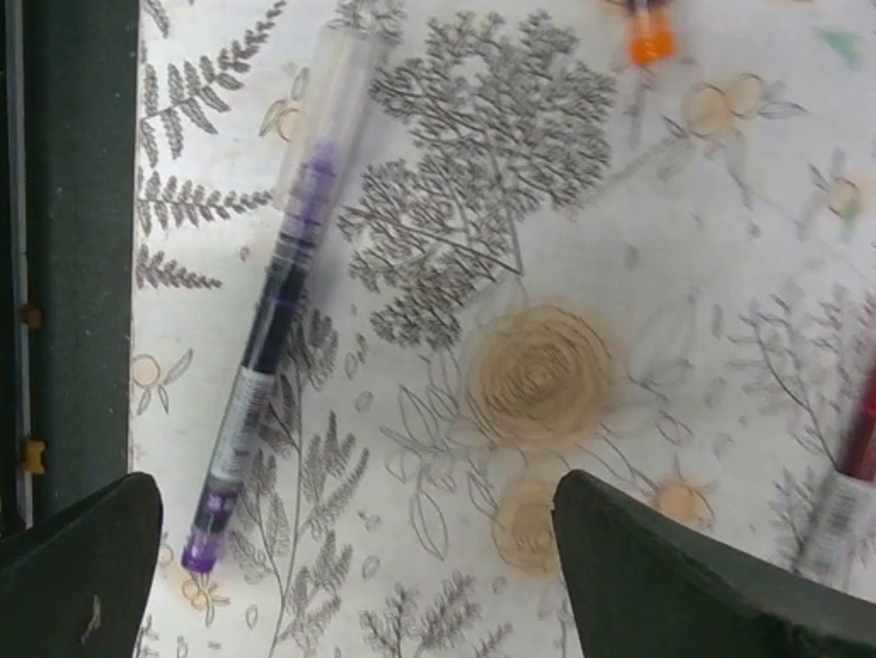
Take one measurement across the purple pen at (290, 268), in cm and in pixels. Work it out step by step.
Physical size ~ 14.2 cm
Edges: (211, 569), (354, 30)
Size in the image = sqrt((354 - 211)**2 + (569 - 30)**2) = 558 px
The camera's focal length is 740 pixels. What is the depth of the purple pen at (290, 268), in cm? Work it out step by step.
Depth = focal length * physical size / size in the image = 740 * 14.2 / 558 = 18.8 cm
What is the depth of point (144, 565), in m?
0.138
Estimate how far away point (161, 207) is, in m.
0.184
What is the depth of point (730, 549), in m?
0.098
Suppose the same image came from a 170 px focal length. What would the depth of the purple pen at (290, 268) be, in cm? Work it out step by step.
Depth = focal length * physical size / size in the image = 170 * 14.2 / 558 = 4.3 cm
